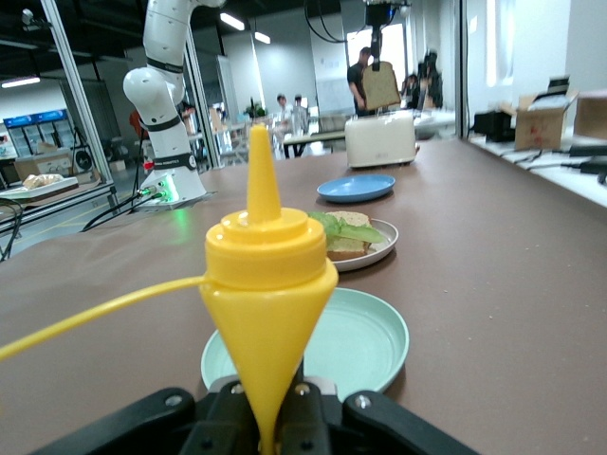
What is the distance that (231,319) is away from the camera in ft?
0.348

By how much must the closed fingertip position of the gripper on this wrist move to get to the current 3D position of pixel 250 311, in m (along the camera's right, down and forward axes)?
(-0.005, -0.036, -0.060)

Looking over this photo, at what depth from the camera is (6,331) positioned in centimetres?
51.0

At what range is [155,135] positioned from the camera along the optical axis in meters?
1.093

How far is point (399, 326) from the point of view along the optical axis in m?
0.356

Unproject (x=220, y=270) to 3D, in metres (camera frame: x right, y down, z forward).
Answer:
(-0.025, 0.012, 0.106)

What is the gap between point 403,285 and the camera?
47.9 cm

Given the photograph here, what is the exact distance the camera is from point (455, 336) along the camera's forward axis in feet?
1.209

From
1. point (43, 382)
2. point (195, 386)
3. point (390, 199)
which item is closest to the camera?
point (195, 386)

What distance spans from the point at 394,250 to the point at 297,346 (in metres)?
0.498

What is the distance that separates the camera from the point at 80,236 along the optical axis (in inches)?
37.15

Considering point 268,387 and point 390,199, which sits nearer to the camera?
point 268,387

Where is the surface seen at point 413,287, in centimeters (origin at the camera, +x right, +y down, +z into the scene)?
(13.7, 7.5, 47.0)

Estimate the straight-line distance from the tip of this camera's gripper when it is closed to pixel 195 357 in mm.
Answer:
266

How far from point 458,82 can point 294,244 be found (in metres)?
1.623

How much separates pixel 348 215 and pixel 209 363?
1.292ft

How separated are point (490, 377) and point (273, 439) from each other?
0.264 metres

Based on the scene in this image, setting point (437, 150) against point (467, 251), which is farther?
point (437, 150)

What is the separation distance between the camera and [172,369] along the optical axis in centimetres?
38.2

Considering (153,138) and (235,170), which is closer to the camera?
(153,138)

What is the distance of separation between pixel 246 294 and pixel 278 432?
46mm

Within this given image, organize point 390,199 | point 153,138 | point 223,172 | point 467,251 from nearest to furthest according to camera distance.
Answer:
point 467,251, point 390,199, point 153,138, point 223,172

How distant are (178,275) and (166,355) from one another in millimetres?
222

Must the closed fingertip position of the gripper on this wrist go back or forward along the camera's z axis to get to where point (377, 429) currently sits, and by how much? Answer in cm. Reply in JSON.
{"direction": "back", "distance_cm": 6.5}

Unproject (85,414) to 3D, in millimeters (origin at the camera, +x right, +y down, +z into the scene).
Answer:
(-203, 171, 335)

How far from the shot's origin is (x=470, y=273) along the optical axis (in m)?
0.484

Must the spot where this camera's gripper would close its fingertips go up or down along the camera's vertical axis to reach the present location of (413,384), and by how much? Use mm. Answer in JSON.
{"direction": "down", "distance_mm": 75}
